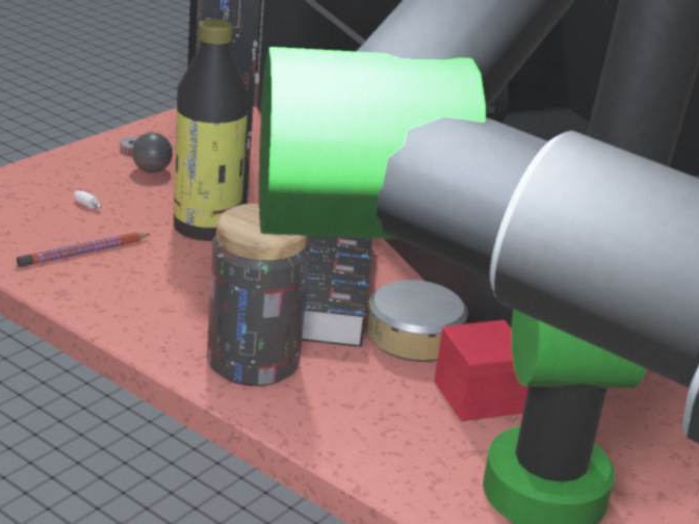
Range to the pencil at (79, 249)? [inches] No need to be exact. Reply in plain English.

The photo places the pencil at (79, 249) at a depth of 46 inches.

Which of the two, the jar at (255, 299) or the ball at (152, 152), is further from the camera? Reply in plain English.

Checking the jar at (255, 299) against the ball at (152, 152), the farther from the camera turns out to be the ball.

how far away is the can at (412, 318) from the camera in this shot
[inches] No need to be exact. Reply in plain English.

The can at (412, 318) sits 42 inches from the camera.

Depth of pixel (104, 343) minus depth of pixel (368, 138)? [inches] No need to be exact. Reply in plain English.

Subtracting the depth of pixel (368, 138) from that of pixel (104, 343) gives 24 inches.

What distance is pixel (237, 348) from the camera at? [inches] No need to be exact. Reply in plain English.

The range from the camera to pixel (237, 348) is 39 inches.

